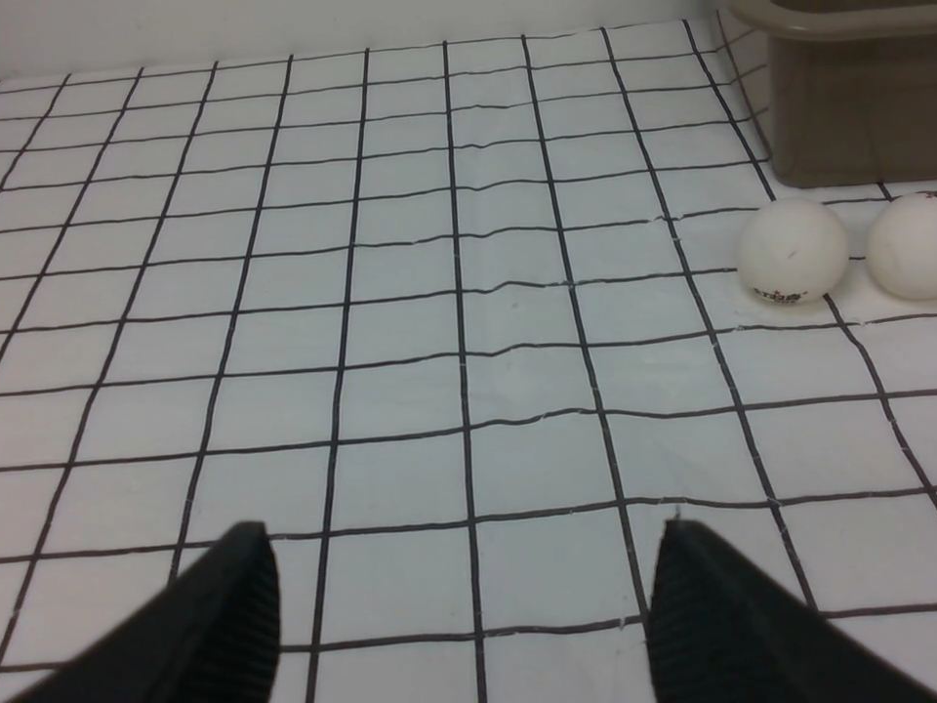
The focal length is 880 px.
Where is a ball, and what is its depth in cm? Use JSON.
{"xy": [795, 242], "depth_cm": 32.3}
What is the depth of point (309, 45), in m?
0.55
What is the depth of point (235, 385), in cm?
33.9
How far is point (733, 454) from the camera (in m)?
0.29
